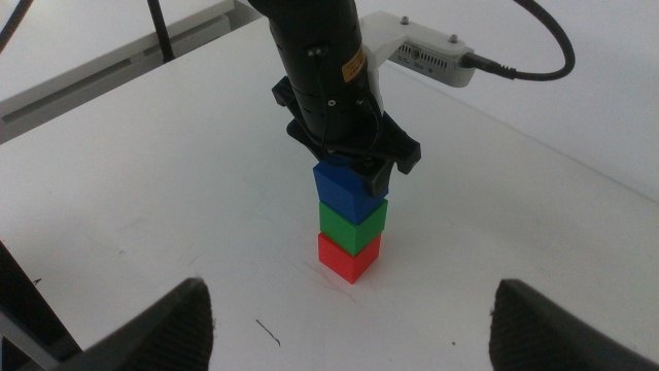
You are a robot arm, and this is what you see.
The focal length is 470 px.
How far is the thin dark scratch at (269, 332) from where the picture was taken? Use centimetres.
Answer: 48.1 centimetres
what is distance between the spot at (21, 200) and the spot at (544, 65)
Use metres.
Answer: 0.694 metres
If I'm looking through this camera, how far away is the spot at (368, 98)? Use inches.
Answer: 11.9 inches
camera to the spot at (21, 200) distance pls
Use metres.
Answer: 0.598 metres
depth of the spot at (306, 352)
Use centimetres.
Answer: 46.7 centimetres
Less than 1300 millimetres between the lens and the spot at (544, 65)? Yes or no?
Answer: yes
